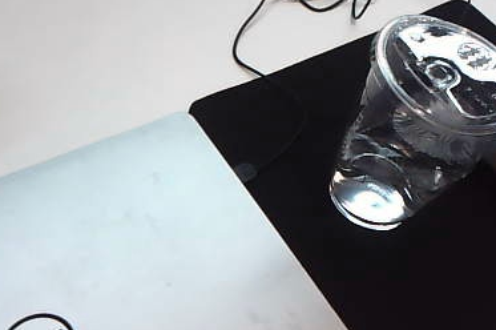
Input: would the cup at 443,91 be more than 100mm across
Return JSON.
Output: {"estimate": false}
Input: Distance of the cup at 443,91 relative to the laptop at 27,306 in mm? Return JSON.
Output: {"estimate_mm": 267}
